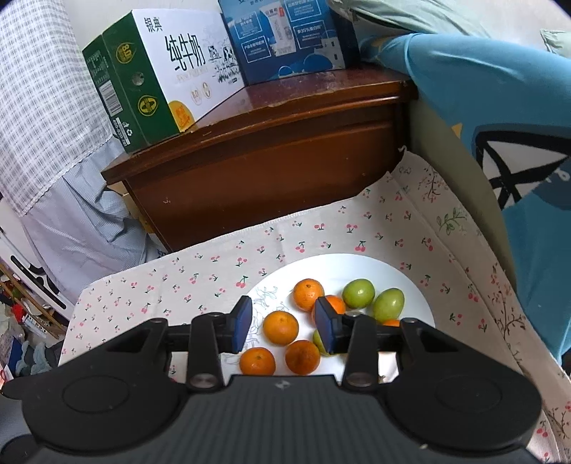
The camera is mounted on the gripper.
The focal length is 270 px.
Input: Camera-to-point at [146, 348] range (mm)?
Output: 67 millimeters.
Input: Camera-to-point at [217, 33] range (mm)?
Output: 409 millimeters.
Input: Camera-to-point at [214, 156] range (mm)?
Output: 358 millimeters.
